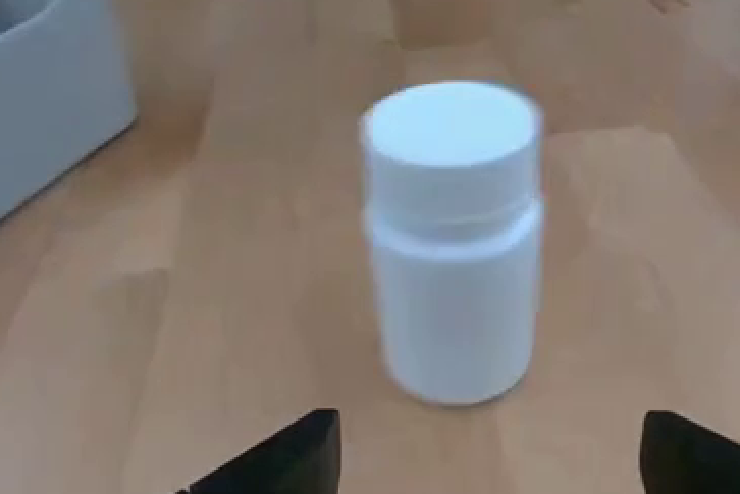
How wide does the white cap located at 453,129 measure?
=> roughly 1.3 inches
